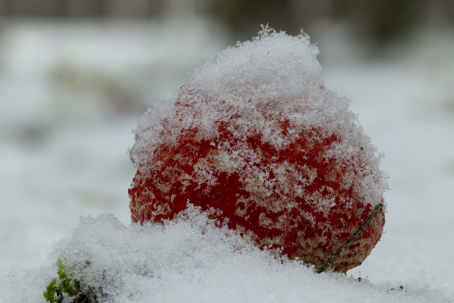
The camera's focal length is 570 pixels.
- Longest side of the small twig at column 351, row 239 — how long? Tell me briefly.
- My estimate is 1.9 cm.
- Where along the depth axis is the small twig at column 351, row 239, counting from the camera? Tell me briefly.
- Depth: 11.6 cm.
